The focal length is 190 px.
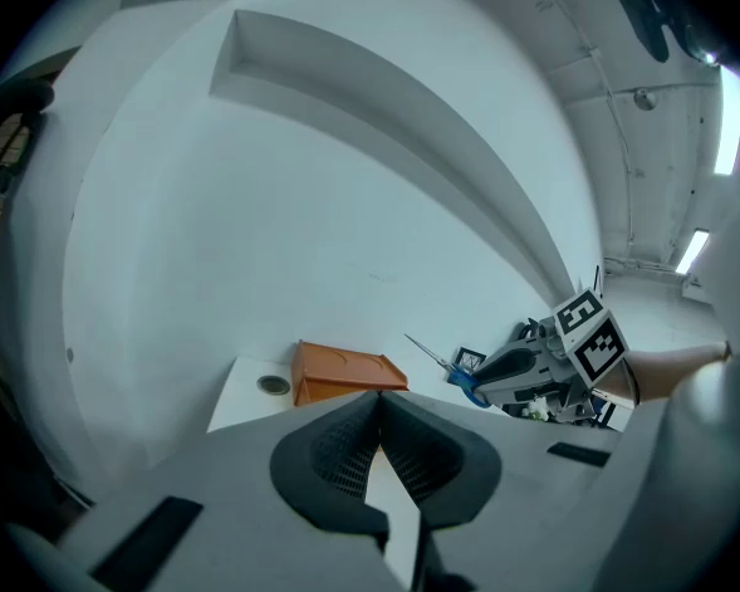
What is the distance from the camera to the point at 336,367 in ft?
1.361

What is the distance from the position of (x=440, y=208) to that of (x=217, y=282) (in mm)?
676

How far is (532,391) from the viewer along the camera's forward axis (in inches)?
6.59

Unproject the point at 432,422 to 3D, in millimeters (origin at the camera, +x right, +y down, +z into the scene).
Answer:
(25, 51, 65)

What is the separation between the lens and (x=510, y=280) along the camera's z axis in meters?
0.830

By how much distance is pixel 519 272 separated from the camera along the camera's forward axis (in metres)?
0.861

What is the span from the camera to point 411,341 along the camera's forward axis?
0.626 metres

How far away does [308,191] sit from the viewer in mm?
426

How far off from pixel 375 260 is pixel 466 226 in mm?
404

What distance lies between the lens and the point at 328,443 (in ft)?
0.200

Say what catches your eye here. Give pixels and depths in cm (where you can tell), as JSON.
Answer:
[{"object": "scissors", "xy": [447, 365]}, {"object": "box", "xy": [346, 370], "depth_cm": 42.0}]

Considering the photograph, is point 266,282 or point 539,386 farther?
point 266,282

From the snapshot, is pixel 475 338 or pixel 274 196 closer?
pixel 274 196

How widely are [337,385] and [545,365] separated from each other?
36.9 cm

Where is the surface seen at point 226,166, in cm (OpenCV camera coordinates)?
(-33.5, -30.2, 33.8)

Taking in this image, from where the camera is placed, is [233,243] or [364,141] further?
[364,141]

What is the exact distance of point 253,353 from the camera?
0.435 m

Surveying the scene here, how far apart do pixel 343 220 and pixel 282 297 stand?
0.811ft
